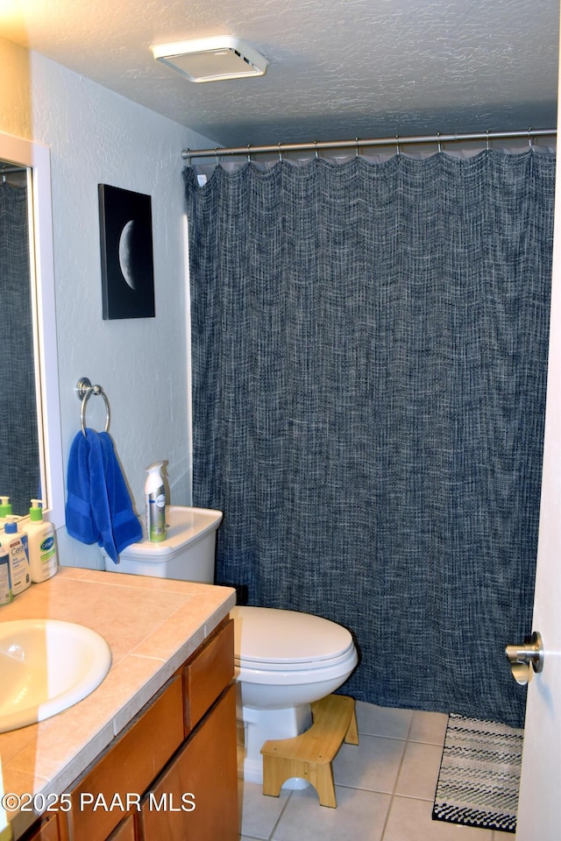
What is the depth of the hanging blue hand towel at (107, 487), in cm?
208.2
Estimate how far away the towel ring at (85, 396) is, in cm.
212.7
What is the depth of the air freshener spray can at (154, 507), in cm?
225.8
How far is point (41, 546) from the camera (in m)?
1.83
